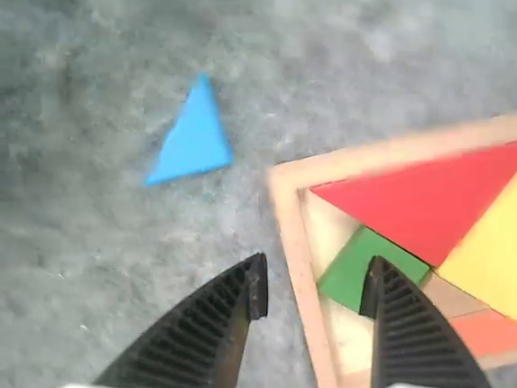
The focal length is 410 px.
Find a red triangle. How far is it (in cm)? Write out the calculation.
Pixel: (424, 204)
Endpoints: (426, 161), (448, 253)
Span in pixels = √((448 − 426)² + (253 − 161)²) = 95 px
Actual span ≈ 4.2 cm
Distance = focal length × actual span ÷ span in pixels = 410 × 4.2 ÷ 95 = 18.1 cm
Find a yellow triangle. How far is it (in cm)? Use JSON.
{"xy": [498, 263], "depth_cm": 18.6}
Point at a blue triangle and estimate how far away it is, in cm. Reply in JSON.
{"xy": [195, 147], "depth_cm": 16.4}
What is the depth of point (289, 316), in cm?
19.9
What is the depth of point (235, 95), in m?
0.165
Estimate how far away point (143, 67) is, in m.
0.160
